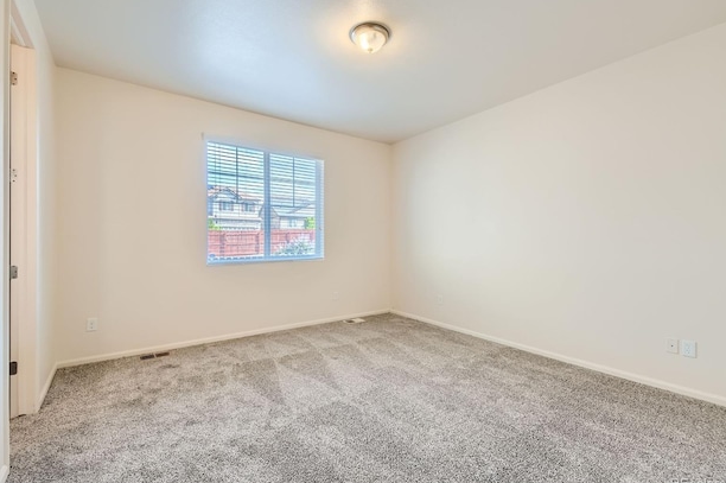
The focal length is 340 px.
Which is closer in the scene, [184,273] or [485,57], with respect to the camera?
[485,57]

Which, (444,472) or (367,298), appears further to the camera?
(367,298)

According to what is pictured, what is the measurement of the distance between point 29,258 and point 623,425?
3.79m

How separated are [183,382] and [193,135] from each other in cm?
236

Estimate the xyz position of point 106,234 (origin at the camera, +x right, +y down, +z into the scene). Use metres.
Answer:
(-2.31, -0.07, 3.09)

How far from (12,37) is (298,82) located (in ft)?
6.07

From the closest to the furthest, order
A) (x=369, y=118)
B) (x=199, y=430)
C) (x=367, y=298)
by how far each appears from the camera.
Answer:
(x=199, y=430) < (x=369, y=118) < (x=367, y=298)

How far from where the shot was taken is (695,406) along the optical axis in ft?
7.28

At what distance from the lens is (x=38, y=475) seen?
1589 mm

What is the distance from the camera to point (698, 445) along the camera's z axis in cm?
180

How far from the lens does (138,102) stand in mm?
3219

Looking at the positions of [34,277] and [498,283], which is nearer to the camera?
[34,277]

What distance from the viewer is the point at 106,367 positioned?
2905 mm

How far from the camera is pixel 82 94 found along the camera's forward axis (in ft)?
9.81

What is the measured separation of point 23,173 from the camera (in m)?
2.14

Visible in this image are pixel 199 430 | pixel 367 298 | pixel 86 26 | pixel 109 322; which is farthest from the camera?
pixel 367 298

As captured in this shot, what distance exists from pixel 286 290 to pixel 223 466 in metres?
2.56

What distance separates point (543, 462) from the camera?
1.67 metres

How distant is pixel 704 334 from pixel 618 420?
3.15 ft

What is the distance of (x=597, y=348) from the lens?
2855 millimetres

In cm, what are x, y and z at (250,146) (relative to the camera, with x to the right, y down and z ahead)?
(-127, -108, 387)

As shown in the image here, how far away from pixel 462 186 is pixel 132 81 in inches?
138

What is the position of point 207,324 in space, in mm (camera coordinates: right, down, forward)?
(-1642, 873, 3600)
